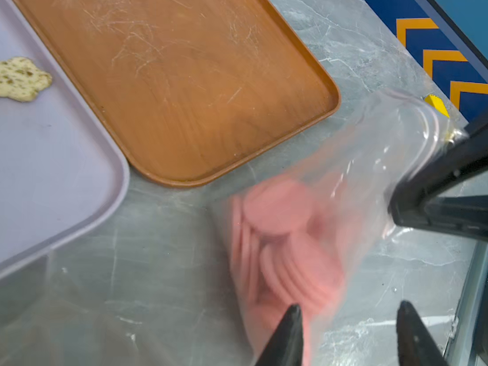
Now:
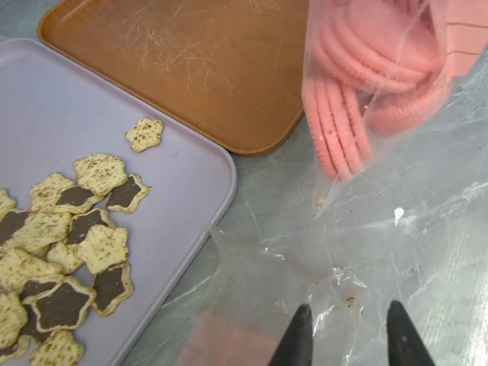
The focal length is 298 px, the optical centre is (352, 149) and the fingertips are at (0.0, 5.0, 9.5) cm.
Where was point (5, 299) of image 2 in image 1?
out of view
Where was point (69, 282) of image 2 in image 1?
out of view
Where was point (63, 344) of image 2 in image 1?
out of view
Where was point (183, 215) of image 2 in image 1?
[2, 218]
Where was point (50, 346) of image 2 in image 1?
out of view
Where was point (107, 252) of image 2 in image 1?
out of view
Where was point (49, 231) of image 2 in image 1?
out of view
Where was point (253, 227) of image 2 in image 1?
[107, 276]
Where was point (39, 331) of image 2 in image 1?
out of view
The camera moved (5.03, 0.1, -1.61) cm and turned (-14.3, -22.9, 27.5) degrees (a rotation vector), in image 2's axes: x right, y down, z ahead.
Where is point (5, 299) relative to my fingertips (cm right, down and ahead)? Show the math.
In image 1: out of view, so can't triangulate
Depth by eye ≈ 18.3 cm
Right of the camera ≈ -21.4 cm
Down from the camera ≈ 8.7 cm
From the fingertips = (right, down, depth) - fingertips = (-21.4, 8.7, 18.3) - (0.0, 5.0, 9.5) = (-21.4, 3.7, 8.8) cm
Between the fingers? no
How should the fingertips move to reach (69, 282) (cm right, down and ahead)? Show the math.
In image 1: out of view, so can't triangulate
Depth by eye ≈ 19.3 cm
Right of the camera ≈ -18.4 cm
Down from the camera ≈ 8.1 cm
From the fingertips = (right, down, depth) - fingertips = (-18.4, 8.1, 19.3) - (0.0, 5.0, 9.5) = (-18.4, 3.1, 9.8) cm
Between the fingers? no
